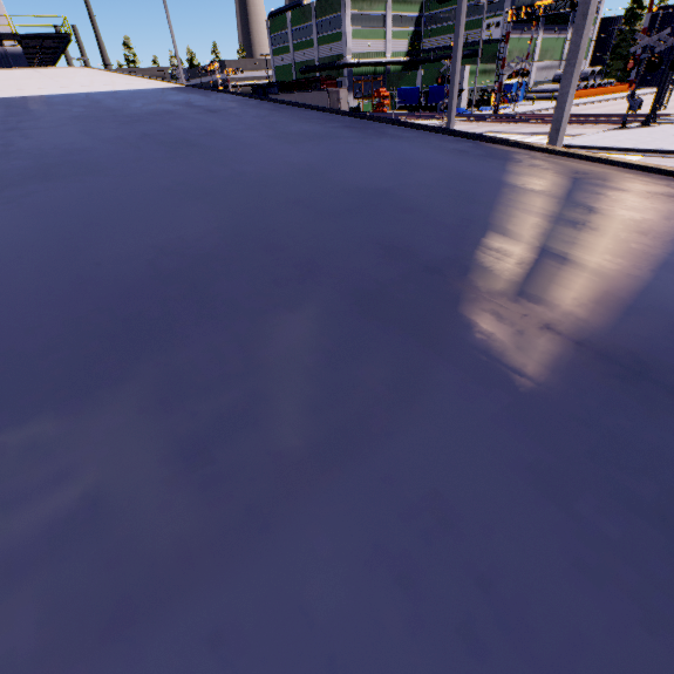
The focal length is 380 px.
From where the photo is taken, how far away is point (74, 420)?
52 cm

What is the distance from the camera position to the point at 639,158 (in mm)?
18305

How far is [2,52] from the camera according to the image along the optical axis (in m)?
27.1

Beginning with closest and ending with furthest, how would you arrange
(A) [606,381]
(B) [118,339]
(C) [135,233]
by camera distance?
(A) [606,381] → (B) [118,339] → (C) [135,233]

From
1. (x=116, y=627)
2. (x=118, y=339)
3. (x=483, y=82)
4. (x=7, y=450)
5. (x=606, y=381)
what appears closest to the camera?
(x=116, y=627)

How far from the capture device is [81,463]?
1.53 feet

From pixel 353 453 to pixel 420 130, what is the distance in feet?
7.76

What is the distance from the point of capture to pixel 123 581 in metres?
0.36

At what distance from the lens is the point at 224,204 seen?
1260 millimetres

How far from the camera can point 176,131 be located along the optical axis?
237 centimetres

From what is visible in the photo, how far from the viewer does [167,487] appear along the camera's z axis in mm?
440

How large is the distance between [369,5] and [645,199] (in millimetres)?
75091

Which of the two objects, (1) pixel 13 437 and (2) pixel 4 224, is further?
(2) pixel 4 224

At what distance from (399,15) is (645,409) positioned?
80.0m

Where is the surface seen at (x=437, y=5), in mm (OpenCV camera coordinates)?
(15848, -52296, 61315)

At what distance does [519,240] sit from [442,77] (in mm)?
43810

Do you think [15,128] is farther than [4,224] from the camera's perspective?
Yes

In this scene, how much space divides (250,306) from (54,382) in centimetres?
35

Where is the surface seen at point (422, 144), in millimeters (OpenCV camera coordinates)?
(443, -998, 1996)

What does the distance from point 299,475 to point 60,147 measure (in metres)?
2.44

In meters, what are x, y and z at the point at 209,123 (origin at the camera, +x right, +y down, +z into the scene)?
(-0.88, -1.46, 2.62)

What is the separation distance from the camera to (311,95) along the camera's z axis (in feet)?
146
